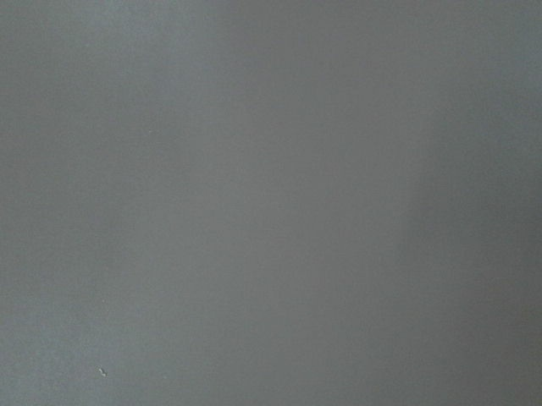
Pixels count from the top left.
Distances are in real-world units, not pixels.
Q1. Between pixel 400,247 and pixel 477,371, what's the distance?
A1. 4.4 inches

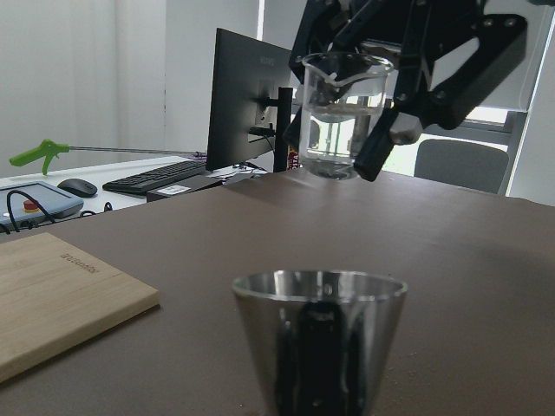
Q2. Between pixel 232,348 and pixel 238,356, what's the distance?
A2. 0.5 inches

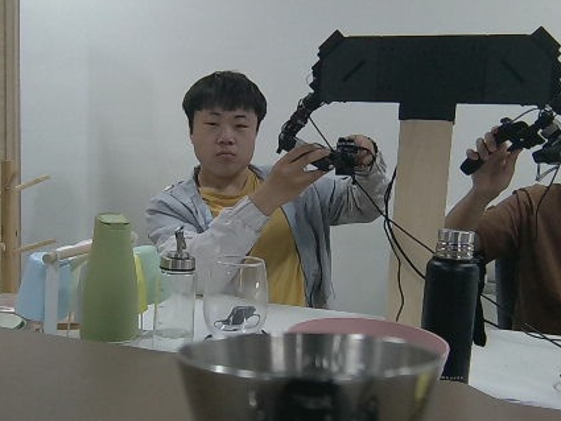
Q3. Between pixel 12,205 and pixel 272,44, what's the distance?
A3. 65.0 inches

